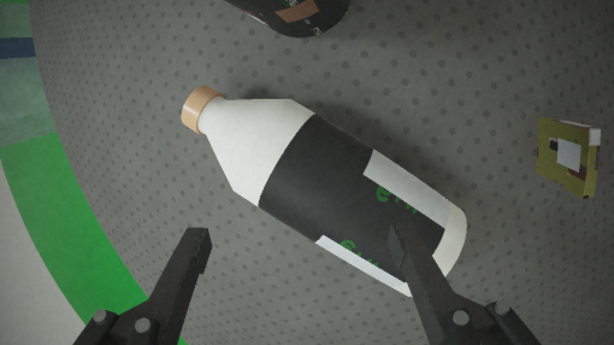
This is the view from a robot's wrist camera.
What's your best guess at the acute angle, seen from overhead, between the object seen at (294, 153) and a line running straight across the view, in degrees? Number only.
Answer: 29
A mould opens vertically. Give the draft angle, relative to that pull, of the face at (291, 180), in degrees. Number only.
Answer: 82
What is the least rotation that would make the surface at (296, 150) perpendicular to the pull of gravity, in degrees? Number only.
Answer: 32
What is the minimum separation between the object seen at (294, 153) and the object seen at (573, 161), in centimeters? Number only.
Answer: 7.5
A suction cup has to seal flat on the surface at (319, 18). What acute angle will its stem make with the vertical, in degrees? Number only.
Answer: 90
